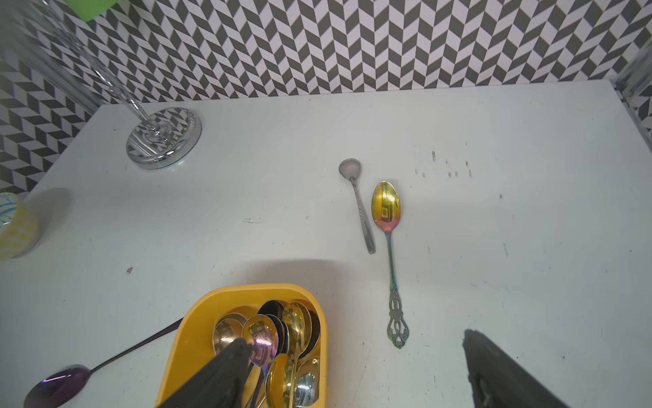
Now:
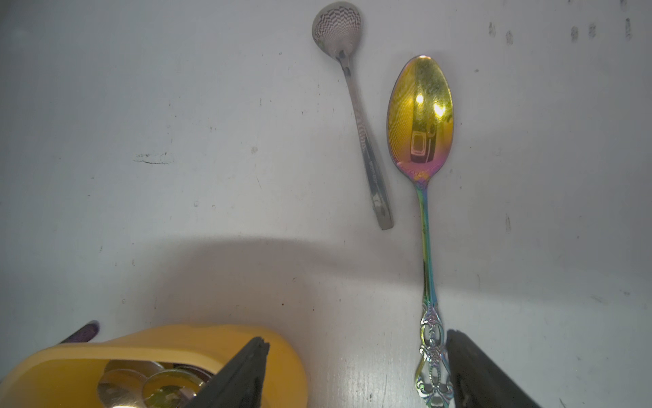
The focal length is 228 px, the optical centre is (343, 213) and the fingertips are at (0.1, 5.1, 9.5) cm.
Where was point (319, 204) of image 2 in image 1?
[338, 242]
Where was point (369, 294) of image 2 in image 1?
[362, 286]
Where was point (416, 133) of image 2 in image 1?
[383, 208]
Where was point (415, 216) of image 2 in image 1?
[385, 247]
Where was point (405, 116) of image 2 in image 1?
[378, 202]
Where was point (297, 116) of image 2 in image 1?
[329, 203]
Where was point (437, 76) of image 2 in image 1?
[391, 188]
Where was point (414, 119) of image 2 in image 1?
[382, 203]
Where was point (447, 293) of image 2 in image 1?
[402, 284]
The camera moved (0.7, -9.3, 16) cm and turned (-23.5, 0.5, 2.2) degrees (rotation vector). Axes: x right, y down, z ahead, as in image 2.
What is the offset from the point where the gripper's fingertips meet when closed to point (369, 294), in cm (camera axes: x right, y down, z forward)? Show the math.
In image 1: (362, 286)
Lens distortion: small
Without the rotation = (362, 286) rotated by (23.5, -0.5, -2.2) degrees = (360, 189)
Disparity in y = 189 − 294 = -105 px
Pixels from centre = 189 − 213 = -24 px
Depth = (focal length × move down − pixels from centre × move ahead) / disparity = (228 × (-9.3) − (-24) × 16) / (-105) = (-2120.4 − (-384)) / (-105) = -1736.4 / (-105) = 16.5 cm
Right of the camera ≈ 1.9 cm
Down from the camera ≈ 5.5 cm
Offset = (right, down, depth) − fingertips = (1.9, 5.5, 16.5) − (0.1, 5.1, 9.5) = (1.8, 0.4, 7.0) cm
Would closing now pinch that exact spot? no
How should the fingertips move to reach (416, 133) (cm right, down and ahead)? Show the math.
In image 1: (383, 208)
Lens distortion: small
Without the rotation = (383, 208) rotated by (23.5, -0.5, -2.2) degrees = (383, 106)
Disparity in x = 383 − 416 = -33 px
Pixels from centre = 383 − 343 = 40 px
Depth = (focal length × move right − pixels from centre × move ahead) / disparity = (228 × 0.7 − 40 × 16) / (-33) = (159.6 − 640) / (-33) = -480.4 / (-33) = 14.6 cm
Right of the camera ≈ 4.6 cm
Down from the camera ≈ -4.8 cm
Offset = (right, down, depth) − fingertips = (4.6, -4.8, 14.6) − (0.1, 5.1, 9.5) = (4.5, -9.9, 5.1) cm
Would closing now pinch that exact spot? no
